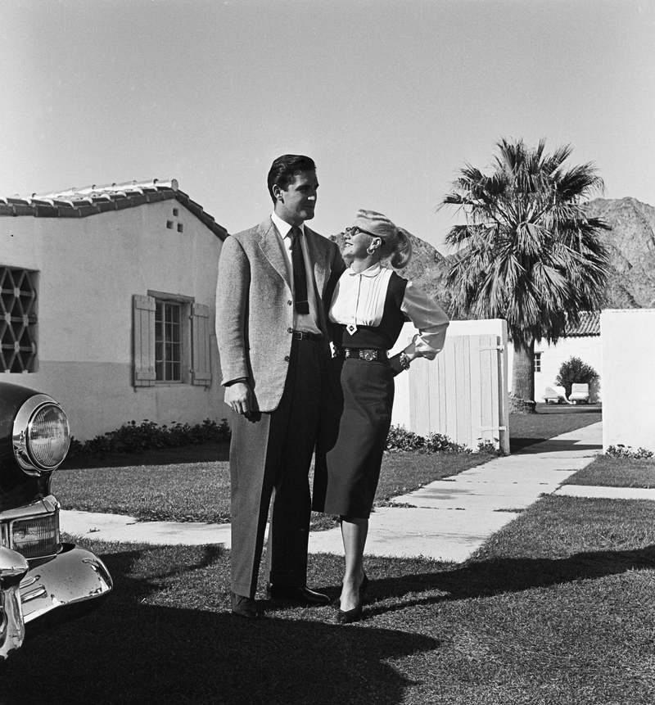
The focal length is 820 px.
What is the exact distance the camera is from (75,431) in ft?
32.4

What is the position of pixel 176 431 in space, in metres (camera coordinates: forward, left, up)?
(11.20, 2.06, -1.07)

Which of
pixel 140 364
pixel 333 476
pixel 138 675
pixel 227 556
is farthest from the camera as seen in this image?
pixel 140 364

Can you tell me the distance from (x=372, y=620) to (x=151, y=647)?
2.83ft

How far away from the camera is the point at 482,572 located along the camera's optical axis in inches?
154

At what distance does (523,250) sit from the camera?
18.2 metres

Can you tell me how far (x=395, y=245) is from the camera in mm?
3482

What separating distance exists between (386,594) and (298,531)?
1.58ft

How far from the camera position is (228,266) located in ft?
11.1

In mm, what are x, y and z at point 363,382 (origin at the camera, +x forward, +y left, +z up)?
(3340, -148, -123)

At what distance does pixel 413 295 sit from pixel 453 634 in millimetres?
1343

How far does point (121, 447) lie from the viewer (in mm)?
10109

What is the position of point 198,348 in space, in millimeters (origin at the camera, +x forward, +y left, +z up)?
(11953, 1875, 60)

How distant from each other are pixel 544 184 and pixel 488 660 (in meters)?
16.7

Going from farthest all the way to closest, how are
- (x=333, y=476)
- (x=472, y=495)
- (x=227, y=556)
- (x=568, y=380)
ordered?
(x=568, y=380), (x=472, y=495), (x=227, y=556), (x=333, y=476)

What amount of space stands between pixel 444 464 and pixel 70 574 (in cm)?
697

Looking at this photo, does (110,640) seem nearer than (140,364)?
Yes

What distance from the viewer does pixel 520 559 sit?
419 centimetres

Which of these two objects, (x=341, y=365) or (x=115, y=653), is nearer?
(x=115, y=653)

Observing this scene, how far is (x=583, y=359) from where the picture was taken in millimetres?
35406

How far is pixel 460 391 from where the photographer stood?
10.2 metres

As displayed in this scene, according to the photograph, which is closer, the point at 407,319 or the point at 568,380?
the point at 407,319

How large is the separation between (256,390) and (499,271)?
15.8 m
